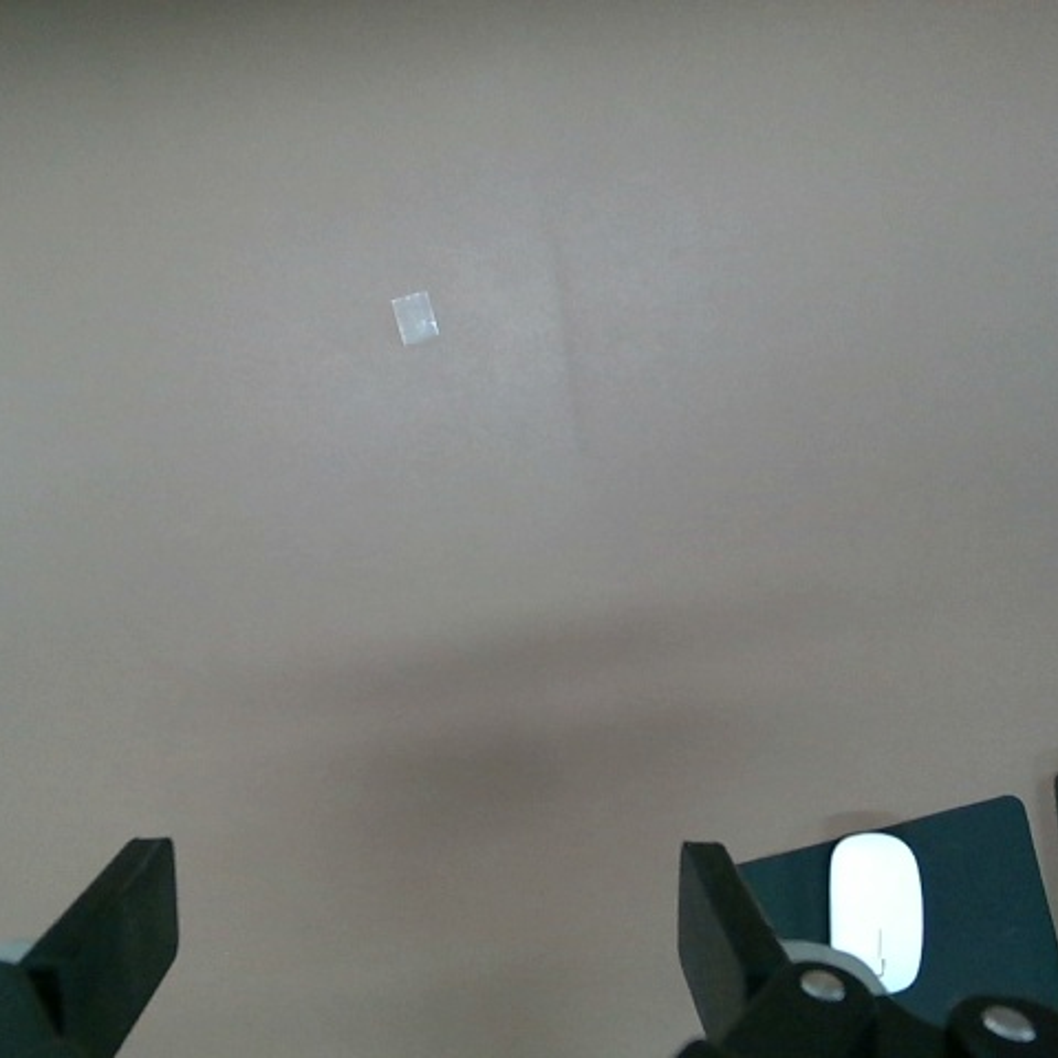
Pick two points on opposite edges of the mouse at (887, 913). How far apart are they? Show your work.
Actual size ≈ 6.0 cm
Edge pixels: (829, 913), (922, 913)
Size in the image = 922 - 829 = 93 px
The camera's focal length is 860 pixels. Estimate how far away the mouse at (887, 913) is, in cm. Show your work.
Distance from the camera = focal length * actual size / size in the image = 860 * 6.0 / 93 = 55.5 cm
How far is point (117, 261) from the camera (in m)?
0.552
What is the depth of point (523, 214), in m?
0.538
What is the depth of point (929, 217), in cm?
52.7
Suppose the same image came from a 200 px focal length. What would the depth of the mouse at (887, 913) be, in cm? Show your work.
Distance from the camera = focal length * actual size / size in the image = 200 * 6.0 / 93 = 12.9 cm
